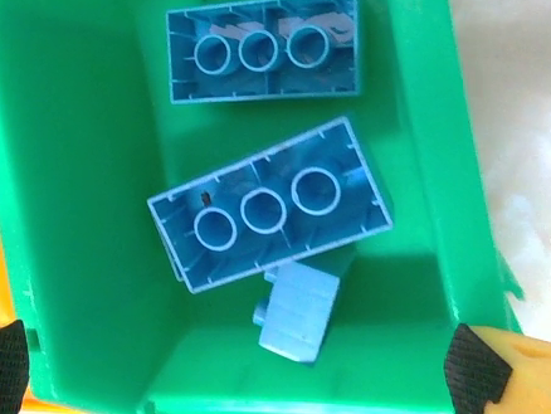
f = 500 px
From the end effector fingertips to the green bin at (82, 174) it is 86 mm.
